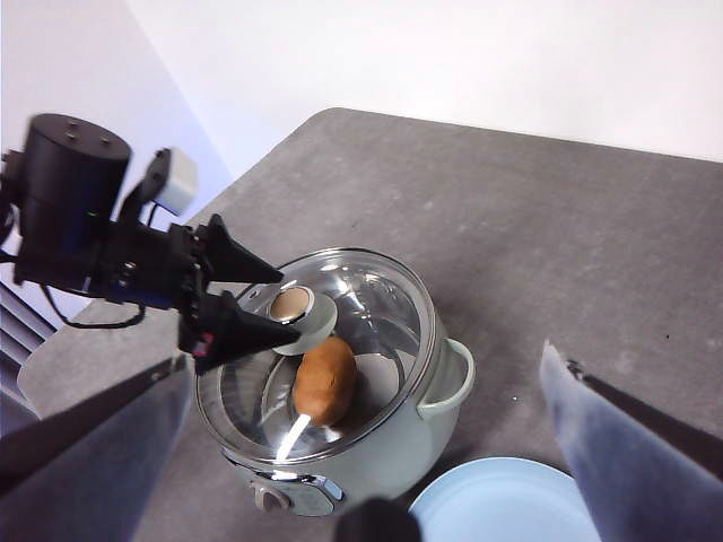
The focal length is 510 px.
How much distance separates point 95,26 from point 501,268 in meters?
1.200

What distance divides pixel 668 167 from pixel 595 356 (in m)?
0.312

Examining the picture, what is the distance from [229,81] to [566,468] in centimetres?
119.0

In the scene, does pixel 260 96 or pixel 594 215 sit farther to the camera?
pixel 260 96

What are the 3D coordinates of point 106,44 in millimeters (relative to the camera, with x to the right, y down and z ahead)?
(-668, -570, 1294)

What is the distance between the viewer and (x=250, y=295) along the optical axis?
0.538 m

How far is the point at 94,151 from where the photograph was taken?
310 mm

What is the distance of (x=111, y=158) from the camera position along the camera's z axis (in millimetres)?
315

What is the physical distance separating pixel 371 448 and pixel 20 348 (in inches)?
55.38

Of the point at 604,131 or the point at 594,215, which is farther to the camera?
the point at 604,131

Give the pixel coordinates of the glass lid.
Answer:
[373,305]

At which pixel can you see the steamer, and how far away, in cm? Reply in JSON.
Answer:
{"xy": [385, 439], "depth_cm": 42.4}

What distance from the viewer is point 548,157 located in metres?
0.770

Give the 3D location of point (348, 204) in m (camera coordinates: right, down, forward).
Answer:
(-0.037, -0.108, 0.846)

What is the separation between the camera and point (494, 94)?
82.2cm

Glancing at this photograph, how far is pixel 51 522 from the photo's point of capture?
79 millimetres

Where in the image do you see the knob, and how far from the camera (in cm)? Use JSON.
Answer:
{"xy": [294, 305], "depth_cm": 45.3}

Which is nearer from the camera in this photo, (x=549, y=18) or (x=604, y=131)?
(x=549, y=18)

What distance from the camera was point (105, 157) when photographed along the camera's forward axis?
1.024 feet

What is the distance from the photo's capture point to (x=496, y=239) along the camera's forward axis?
0.690 meters
